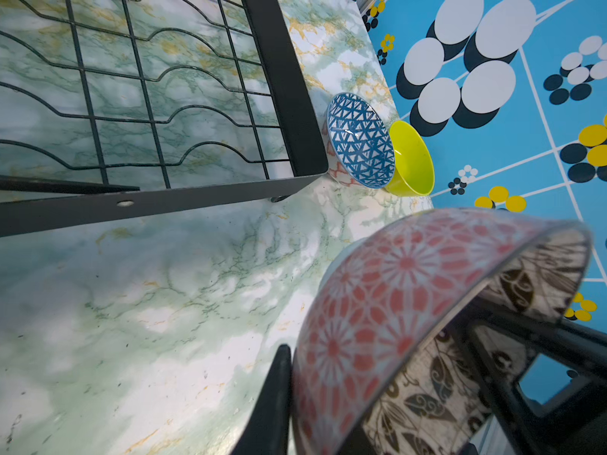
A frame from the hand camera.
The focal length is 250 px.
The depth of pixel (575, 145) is 14.9 inches.
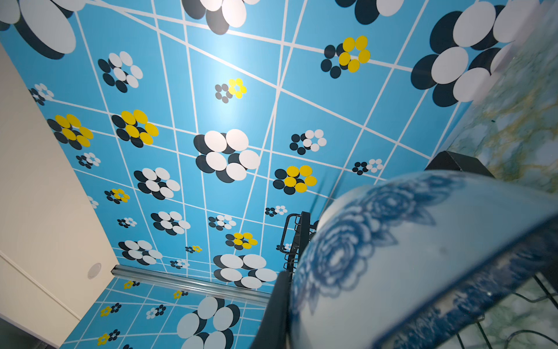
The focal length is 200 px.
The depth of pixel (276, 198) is 21.9 inches.
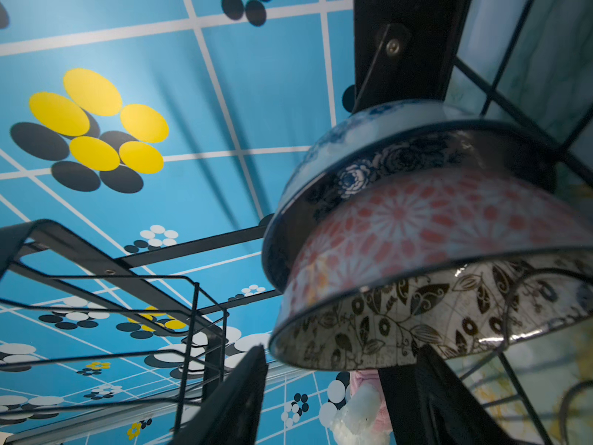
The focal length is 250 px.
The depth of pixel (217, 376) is 3.4 inches.
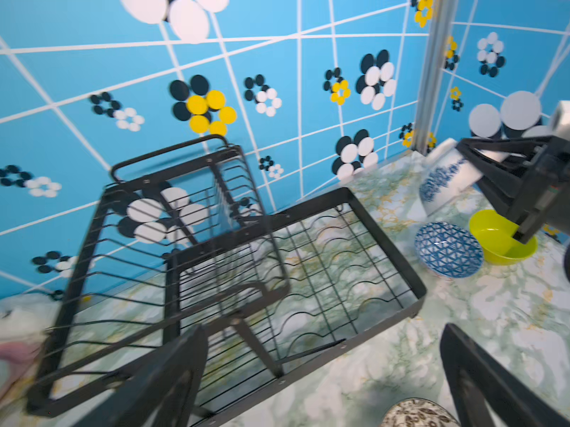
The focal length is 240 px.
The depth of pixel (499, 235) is 17.6 inches.
